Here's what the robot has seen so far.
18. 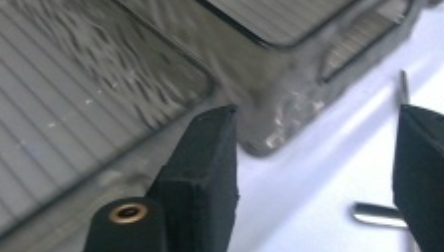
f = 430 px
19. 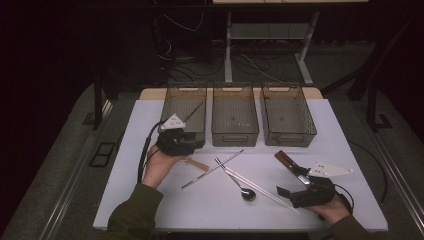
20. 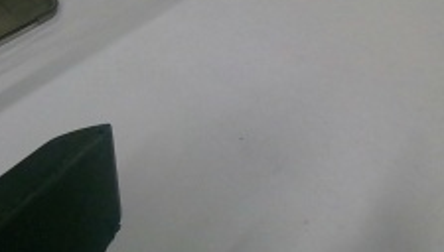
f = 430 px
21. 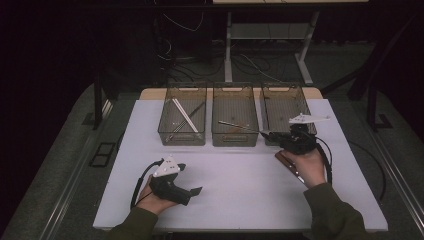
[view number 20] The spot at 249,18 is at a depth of 20.5 centimetres.
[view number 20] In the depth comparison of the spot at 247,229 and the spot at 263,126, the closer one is the spot at 247,229.
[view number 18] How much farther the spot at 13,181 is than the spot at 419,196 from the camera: 12.6 centimetres.
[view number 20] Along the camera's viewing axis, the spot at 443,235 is 14.0 centimetres out.
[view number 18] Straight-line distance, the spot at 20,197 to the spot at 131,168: 9.4 centimetres.
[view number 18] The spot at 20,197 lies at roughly 20.5 centimetres from the camera.
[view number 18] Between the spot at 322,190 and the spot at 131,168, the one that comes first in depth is the spot at 131,168.
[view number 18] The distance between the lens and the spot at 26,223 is 11.5 centimetres.
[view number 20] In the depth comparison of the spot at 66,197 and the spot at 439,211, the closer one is the spot at 66,197.
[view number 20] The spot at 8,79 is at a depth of 18.2 centimetres.
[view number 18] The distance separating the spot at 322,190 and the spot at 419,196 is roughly 12.6 centimetres.
